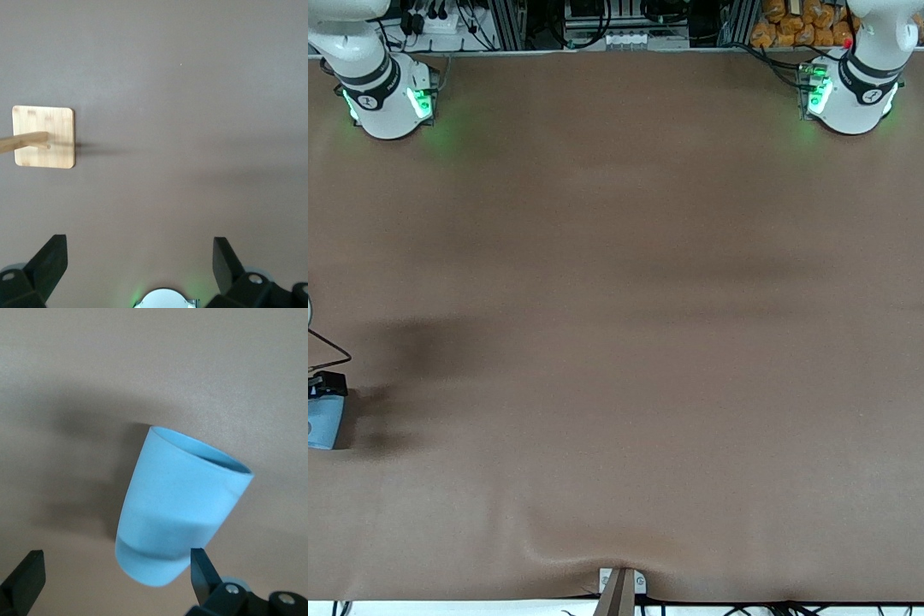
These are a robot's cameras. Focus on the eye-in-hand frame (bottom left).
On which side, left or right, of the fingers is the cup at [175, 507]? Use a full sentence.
To center on the cup at [175, 507], the arm must translate right.
